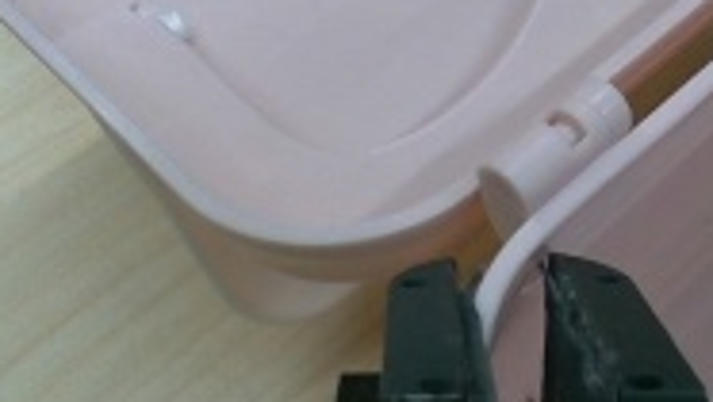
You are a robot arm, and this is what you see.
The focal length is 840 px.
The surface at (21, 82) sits 0.28 m from the camera.
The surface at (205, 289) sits 0.24 m from the camera.
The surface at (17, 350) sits 0.23 m from the camera.
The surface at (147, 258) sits 0.25 m from the camera.
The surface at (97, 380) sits 0.23 m from the camera.
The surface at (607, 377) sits 0.08 m from the camera.
